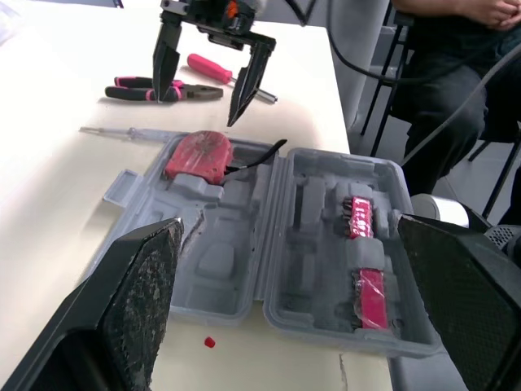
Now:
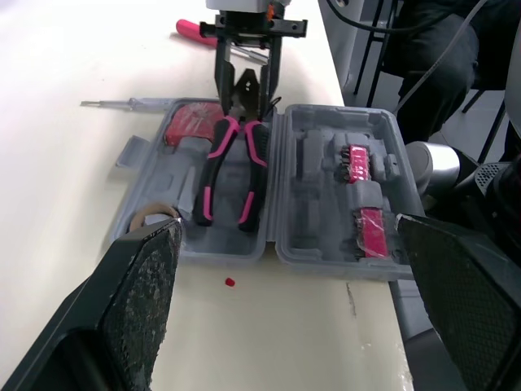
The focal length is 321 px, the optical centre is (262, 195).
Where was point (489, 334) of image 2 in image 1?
on the gripper
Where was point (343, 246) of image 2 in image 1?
[338, 310]
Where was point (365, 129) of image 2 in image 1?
[369, 180]
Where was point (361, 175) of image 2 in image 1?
[362, 231]
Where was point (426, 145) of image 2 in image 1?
[434, 198]
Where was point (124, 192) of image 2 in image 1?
[106, 231]
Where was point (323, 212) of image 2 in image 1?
[319, 269]
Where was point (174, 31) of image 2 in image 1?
[185, 64]
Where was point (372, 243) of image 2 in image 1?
[370, 312]
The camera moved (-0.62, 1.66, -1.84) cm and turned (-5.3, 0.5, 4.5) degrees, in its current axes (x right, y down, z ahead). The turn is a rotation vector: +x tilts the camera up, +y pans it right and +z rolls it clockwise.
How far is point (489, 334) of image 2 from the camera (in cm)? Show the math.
Same point in image 1: it moves with the camera, so can't triangulate
Depth: about 6.3 cm
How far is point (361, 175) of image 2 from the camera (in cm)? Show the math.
Same point in image 1: (362, 231)
Lens distortion: small
Without the rotation = (362, 231) rotated by (5.3, -0.5, -4.5) degrees = (360, 193)
Parallax in y = 193 - 175 = 18 px
Pixels from centre = 193 - 195 = -2 px
Depth = (focal length * move down - pixels from centre * move ahead) / parallax = (321 * 1.66 - (-2) * (-1.84)) / 18 = (532.86 - 3.68) / 18 = 529.18 / 18 = 29.4 cm
